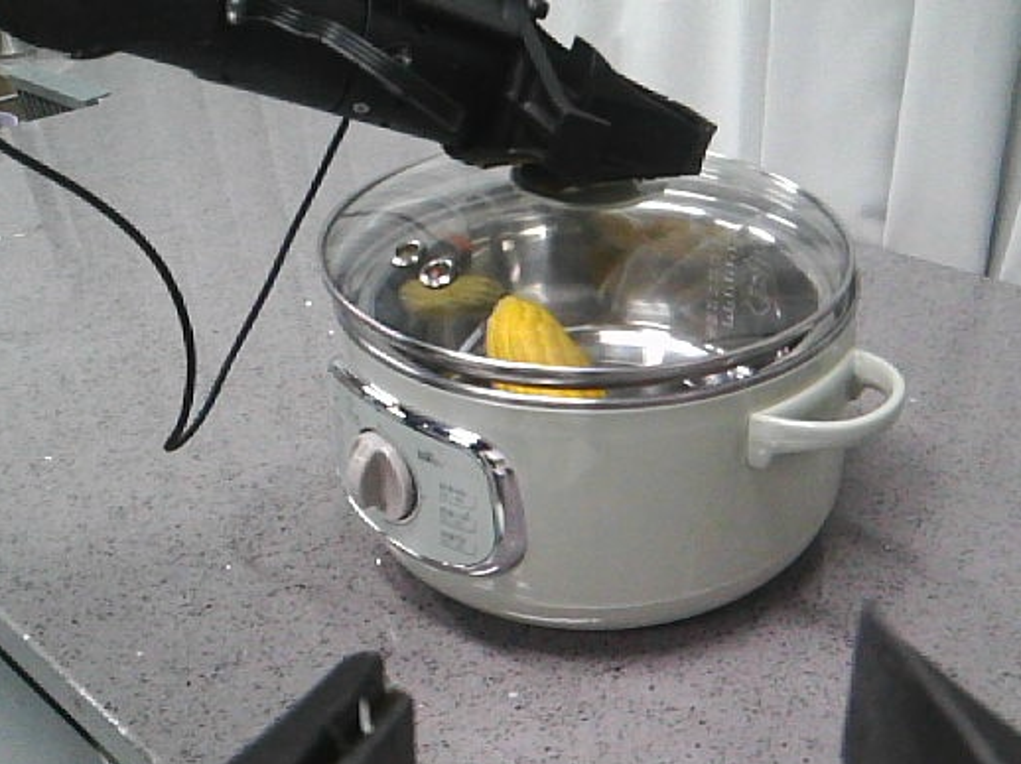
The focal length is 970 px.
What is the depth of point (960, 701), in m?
0.09
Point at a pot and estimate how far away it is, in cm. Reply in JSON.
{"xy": [594, 495], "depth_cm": 37.1}
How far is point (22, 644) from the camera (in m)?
0.45
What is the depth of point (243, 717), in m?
0.41
